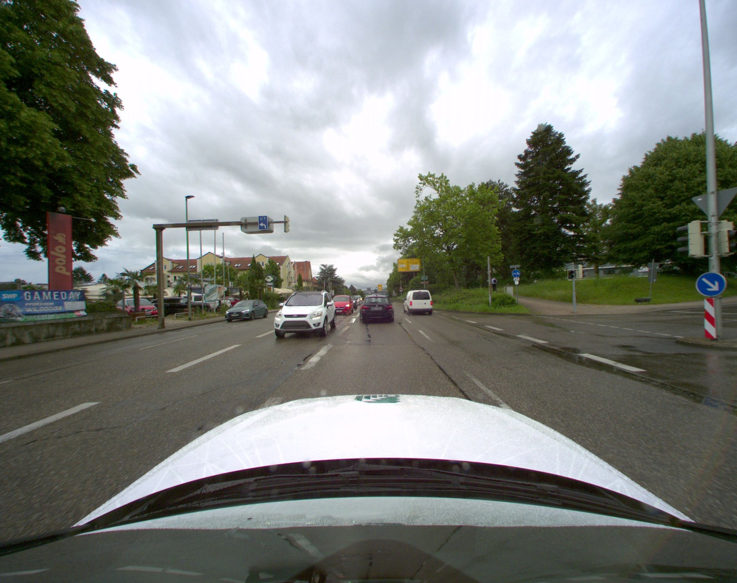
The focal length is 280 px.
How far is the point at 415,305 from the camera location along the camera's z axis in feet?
62.7

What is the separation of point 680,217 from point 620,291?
9721 mm

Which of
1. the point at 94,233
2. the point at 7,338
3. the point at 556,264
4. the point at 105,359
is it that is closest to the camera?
the point at 105,359

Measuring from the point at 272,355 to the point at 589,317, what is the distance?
1620 cm

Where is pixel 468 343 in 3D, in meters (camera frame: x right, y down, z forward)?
(2.79, 1.55, 8.14)

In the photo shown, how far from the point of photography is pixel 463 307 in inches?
880

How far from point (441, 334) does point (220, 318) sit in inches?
738

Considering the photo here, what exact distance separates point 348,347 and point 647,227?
33.8 metres

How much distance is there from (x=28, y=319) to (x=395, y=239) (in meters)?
26.6

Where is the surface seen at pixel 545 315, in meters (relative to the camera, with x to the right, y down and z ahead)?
(10.73, 1.56, 17.21)

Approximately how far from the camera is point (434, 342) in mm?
8356

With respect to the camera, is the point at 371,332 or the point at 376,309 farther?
the point at 376,309

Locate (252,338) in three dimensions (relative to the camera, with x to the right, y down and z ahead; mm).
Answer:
(-4337, 1708, 9870)

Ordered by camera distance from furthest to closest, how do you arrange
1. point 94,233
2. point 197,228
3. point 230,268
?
point 230,268 > point 94,233 > point 197,228

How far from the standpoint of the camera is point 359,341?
28.7 feet

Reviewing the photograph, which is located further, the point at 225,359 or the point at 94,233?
the point at 94,233

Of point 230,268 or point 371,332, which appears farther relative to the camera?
point 230,268

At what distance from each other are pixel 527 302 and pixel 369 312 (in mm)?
15870

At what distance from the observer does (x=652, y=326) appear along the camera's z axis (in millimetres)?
10265

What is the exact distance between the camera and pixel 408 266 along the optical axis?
43.3 m

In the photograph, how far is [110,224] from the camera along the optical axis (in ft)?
52.2

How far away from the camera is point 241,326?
14738 mm

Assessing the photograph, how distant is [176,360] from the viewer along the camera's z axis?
22.0ft
